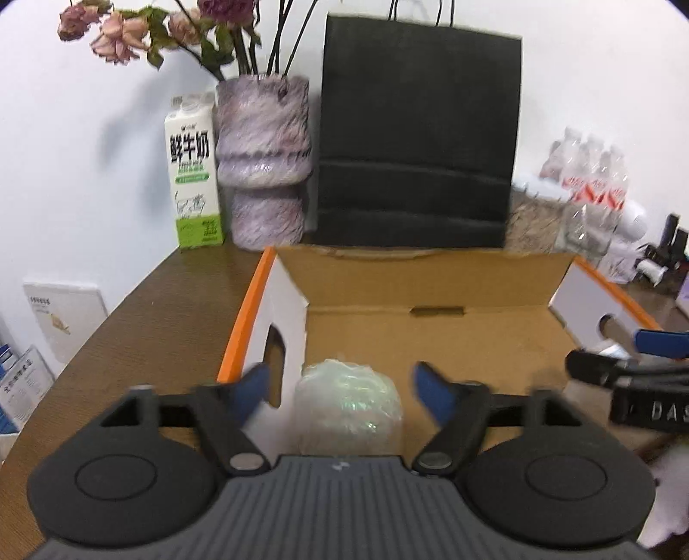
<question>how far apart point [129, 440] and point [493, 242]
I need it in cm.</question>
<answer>45.8 centimeters</answer>
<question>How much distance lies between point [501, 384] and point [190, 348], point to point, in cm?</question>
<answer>27.7 centimeters</answer>
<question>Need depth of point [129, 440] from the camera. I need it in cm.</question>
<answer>5.7 centimeters</answer>
